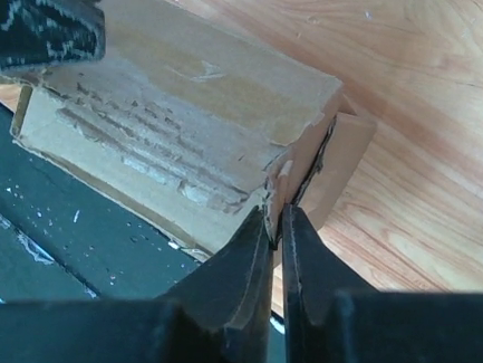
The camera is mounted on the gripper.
The horizontal offset in the image from the tool tip to the cardboard at x=186, y=123 is 1.6 cm to the left.
